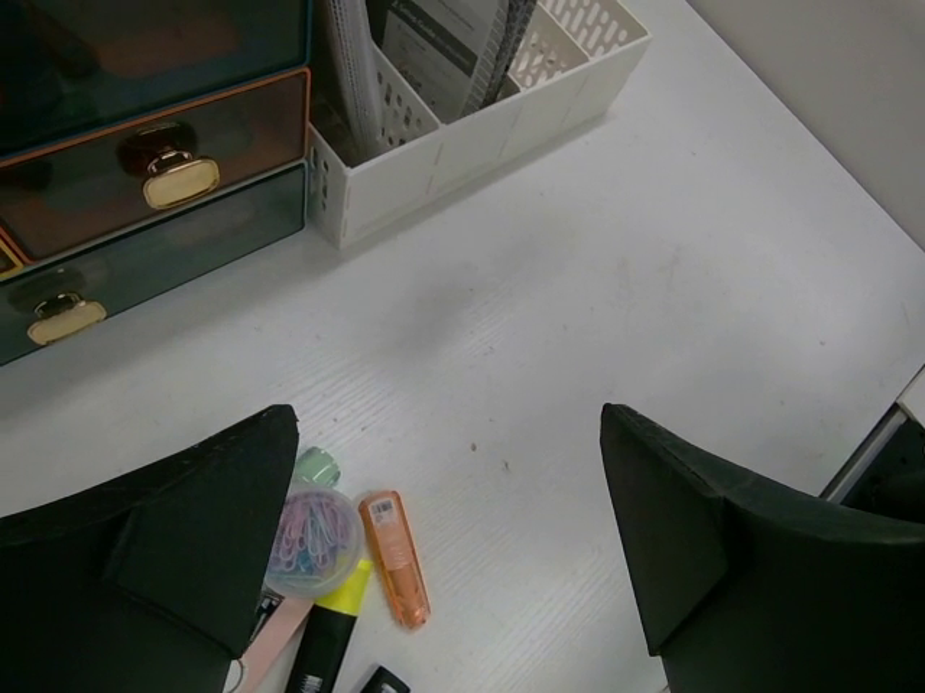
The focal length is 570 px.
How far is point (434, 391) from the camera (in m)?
0.41
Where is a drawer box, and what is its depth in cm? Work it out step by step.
Pixel: (72, 195)
Edges: (144, 118), (172, 207)
Apparent span = √((172 - 144)² + (207 - 118)²) = 93 px
True span ≈ 4.7 cm
Distance from the camera = focal length × true span / apparent span = 570 × 4.7 / 93 = 28.8 cm
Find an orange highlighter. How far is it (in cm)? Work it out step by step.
Pixel: (390, 540)
Edges: (376, 492), (415, 627)
Apparent span = √((415 - 376)² + (627 - 492)²) = 141 px
True span ≈ 8.4 cm
Distance from the camera = focal length × true span / apparent span = 570 × 8.4 / 141 = 34.0 cm
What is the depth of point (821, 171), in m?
0.62
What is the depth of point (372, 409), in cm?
39.3
